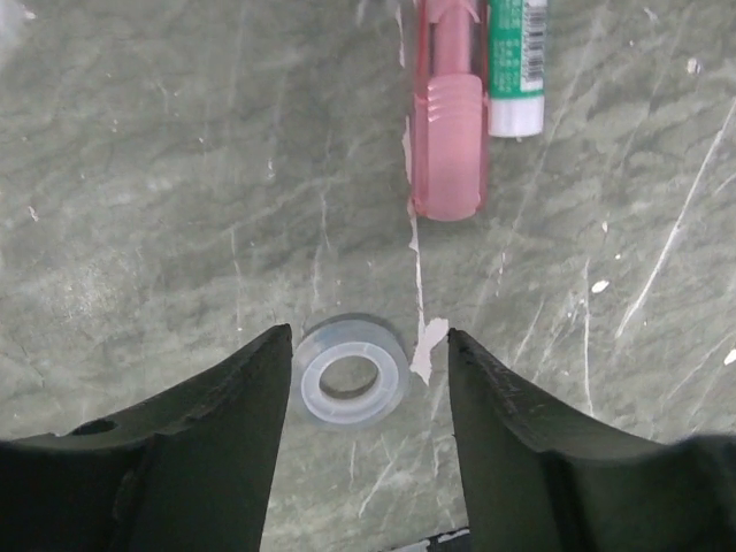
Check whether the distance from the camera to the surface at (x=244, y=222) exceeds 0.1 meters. yes
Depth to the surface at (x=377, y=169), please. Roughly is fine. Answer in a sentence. The camera is separated from the surface at (x=377, y=169) by 0.18 meters.
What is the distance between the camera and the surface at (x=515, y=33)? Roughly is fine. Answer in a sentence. The image puts the surface at (x=515, y=33) at a depth of 0.15 meters.
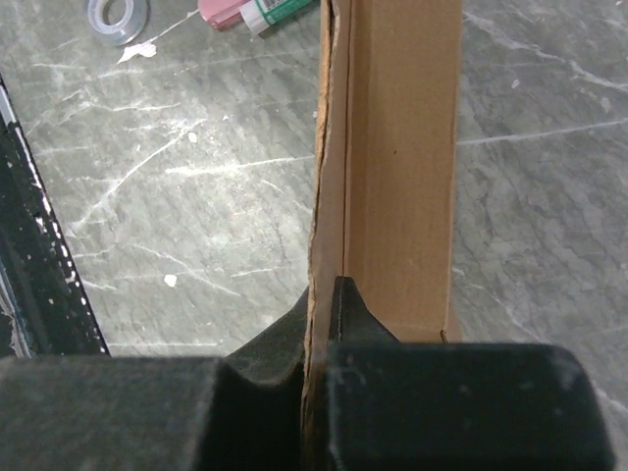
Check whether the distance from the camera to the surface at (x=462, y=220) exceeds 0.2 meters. yes
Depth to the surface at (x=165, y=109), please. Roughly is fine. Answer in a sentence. The camera is separated from the surface at (x=165, y=109) by 0.33 meters.
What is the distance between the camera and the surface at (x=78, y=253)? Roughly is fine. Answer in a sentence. The image puts the surface at (x=78, y=253) at a depth of 0.35 meters.
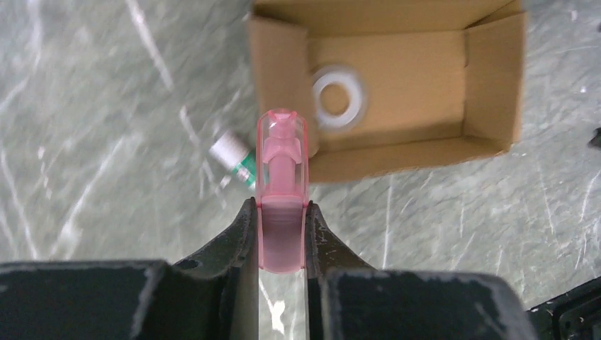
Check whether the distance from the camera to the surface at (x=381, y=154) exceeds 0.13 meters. yes
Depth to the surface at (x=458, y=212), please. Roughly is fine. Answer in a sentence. The camera is separated from the surface at (x=458, y=212) by 0.28 meters.
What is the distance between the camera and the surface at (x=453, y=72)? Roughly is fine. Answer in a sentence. The image puts the surface at (x=453, y=72) at a depth of 0.25 meters.
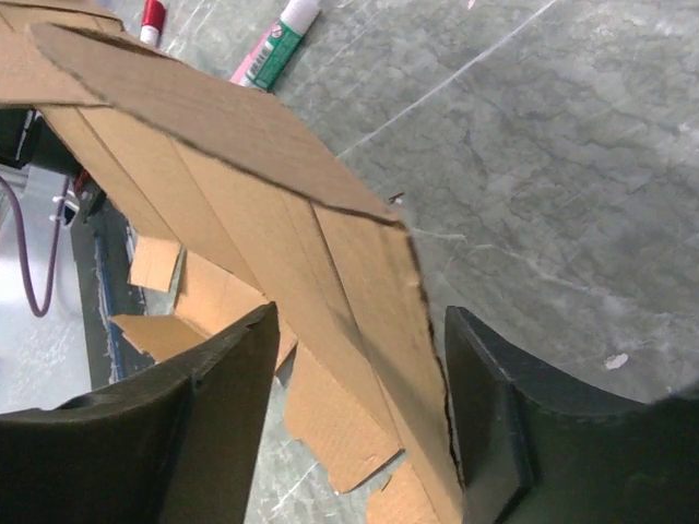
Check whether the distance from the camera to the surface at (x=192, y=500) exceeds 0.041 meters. yes
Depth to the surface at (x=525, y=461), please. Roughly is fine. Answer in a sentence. The camera is separated from the surface at (x=525, y=461) by 0.07 meters.
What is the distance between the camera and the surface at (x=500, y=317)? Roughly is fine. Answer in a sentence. The image puts the surface at (x=500, y=317) at a depth of 0.20 meters.
